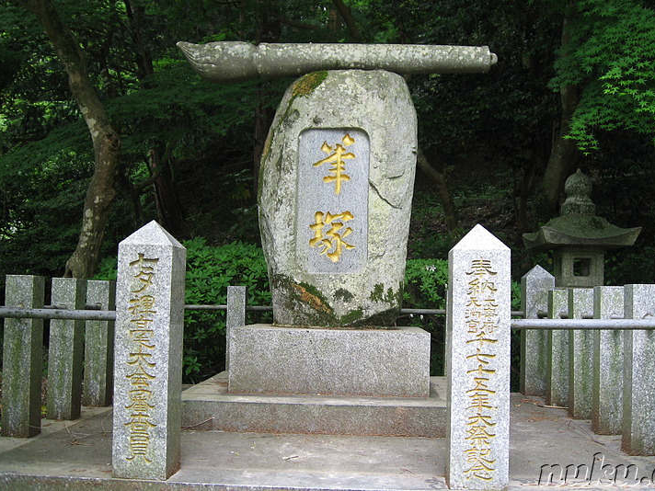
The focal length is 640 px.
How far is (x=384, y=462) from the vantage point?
3.78 meters

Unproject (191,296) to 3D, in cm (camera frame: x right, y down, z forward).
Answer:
(-144, 54, 681)

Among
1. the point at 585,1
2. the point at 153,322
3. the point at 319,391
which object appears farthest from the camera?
the point at 585,1

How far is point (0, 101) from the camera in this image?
34.4 feet

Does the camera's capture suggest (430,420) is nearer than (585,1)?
Yes

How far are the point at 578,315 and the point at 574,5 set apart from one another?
12.5ft

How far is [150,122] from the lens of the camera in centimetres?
957

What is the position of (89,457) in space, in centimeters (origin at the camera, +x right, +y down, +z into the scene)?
(-142, 127, 384)

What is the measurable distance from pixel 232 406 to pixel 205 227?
8761 mm

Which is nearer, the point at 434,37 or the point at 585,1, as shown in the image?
the point at 585,1

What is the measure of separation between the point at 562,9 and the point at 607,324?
4.97m

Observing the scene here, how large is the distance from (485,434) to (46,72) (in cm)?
1054

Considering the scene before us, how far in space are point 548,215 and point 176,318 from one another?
8256 millimetres

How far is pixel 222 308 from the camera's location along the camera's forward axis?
21.2 feet

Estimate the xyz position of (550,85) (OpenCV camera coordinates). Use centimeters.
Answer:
(248, -178, 709)

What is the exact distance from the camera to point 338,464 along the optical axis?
368 cm

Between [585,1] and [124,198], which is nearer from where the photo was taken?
[585,1]

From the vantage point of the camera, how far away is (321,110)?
5.31m

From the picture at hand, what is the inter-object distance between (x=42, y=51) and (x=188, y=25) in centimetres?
237

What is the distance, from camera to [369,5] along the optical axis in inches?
485

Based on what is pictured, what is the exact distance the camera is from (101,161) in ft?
24.6

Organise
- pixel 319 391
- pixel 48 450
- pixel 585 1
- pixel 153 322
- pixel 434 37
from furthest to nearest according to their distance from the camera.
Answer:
pixel 434 37 > pixel 585 1 > pixel 319 391 > pixel 48 450 > pixel 153 322

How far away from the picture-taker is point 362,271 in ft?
17.4
